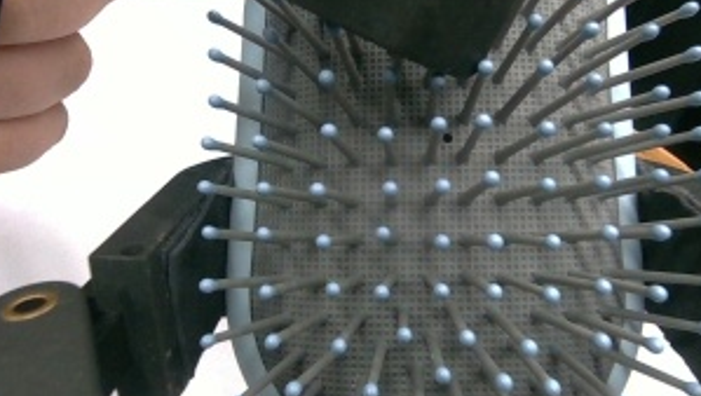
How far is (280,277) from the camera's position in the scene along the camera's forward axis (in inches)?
3.25

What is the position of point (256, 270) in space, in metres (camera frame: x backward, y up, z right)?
(-0.086, -0.012, -0.015)

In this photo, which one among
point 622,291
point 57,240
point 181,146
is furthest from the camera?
point 181,146

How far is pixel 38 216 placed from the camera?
0.225 m

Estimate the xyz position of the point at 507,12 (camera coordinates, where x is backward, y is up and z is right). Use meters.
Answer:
(-0.064, 0.024, 0.020)

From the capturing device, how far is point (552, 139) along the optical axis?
0.082 meters

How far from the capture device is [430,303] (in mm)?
80

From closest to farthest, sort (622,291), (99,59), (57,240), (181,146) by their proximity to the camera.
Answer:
(622,291), (57,240), (181,146), (99,59)

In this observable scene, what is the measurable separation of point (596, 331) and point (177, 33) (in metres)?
0.381

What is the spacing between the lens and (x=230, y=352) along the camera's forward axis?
0.196m

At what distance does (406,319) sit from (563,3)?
2.29 inches

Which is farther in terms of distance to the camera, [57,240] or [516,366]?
[57,240]

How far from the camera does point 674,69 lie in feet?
4.689

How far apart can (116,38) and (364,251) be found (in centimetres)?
34.3

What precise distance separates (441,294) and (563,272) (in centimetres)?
2.0

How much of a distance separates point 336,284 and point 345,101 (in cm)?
2.9

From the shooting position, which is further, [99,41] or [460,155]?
[99,41]

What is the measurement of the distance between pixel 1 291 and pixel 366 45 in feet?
0.595

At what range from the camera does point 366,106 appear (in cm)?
8.2

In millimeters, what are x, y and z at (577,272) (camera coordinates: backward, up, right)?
(-78, -12, 36)

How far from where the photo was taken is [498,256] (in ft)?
0.263

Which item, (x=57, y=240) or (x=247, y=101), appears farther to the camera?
(x=57, y=240)

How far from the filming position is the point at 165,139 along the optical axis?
0.285 meters
